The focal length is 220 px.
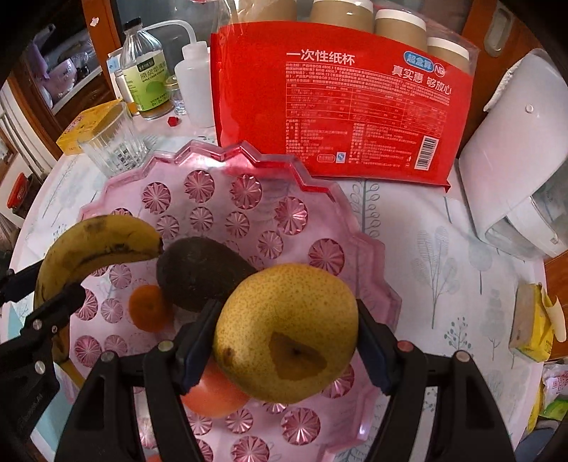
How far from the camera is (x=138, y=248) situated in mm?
105

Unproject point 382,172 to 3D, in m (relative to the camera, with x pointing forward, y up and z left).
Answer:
(0.201, 0.075, -0.101)

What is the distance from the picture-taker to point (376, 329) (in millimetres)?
84

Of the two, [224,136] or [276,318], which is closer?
[276,318]

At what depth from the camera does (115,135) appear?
17.6 centimetres

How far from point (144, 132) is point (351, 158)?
1.053ft

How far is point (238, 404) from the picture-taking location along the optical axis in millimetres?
104

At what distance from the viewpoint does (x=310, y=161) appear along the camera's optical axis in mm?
190

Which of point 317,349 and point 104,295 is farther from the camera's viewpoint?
point 104,295

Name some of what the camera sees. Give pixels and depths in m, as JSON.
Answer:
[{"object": "yellow pear", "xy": [284, 331], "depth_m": 0.080}, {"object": "pink tray", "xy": [220, 156], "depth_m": 0.161}]

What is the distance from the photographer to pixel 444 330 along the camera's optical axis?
17.3cm

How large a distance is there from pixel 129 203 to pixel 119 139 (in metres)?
0.114

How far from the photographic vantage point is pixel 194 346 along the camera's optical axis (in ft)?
0.244

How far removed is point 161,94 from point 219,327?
1.194 feet

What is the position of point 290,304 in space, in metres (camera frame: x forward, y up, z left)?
(0.083, -0.024, -0.002)

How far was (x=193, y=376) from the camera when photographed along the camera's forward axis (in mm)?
68

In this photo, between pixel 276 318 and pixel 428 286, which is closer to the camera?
pixel 276 318

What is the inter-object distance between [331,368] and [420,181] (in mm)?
230
